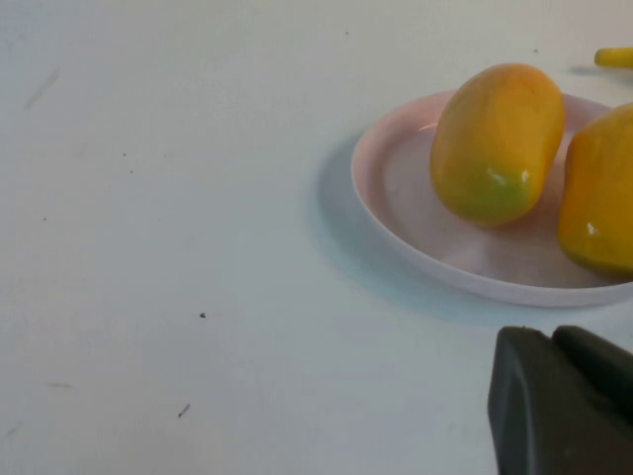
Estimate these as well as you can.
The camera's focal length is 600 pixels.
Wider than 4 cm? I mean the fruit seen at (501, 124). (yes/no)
yes
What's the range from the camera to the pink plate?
The pink plate lies at roughly 30.6 cm from the camera.
